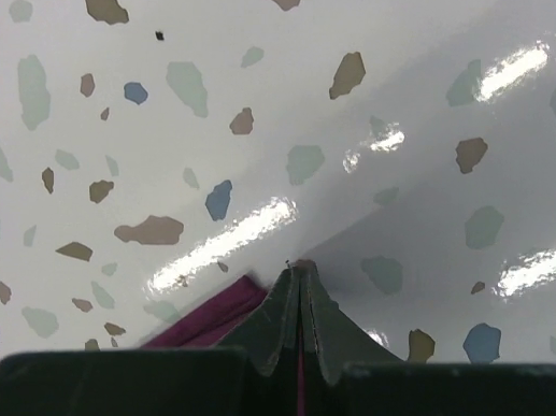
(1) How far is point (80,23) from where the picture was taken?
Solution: 160 millimetres
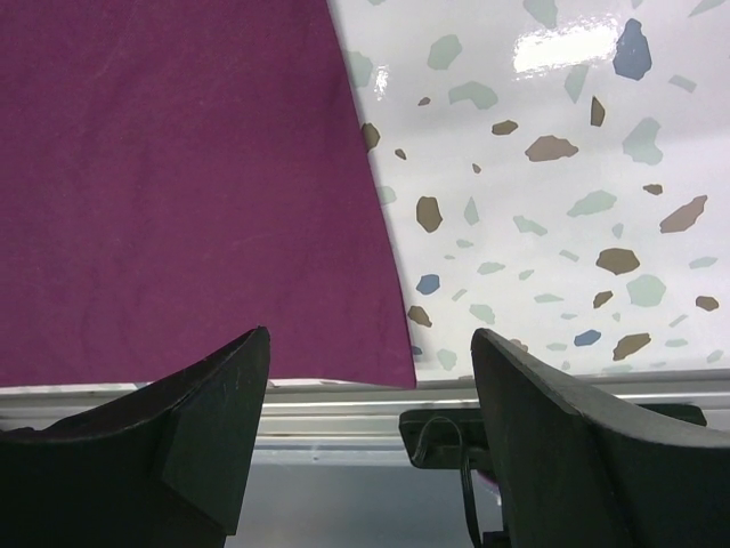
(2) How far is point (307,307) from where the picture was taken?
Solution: 271 millimetres
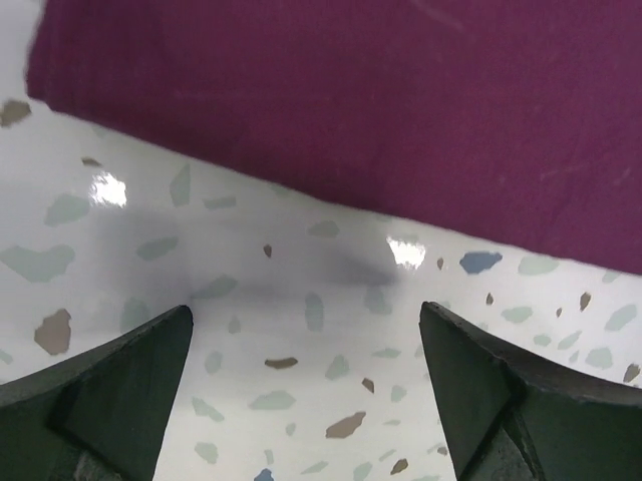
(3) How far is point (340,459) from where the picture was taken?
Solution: 200 millimetres
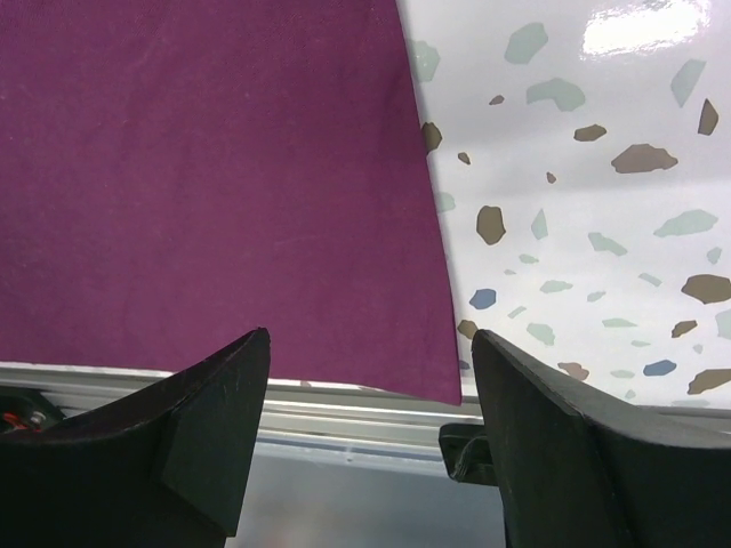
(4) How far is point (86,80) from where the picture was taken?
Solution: 190 millimetres
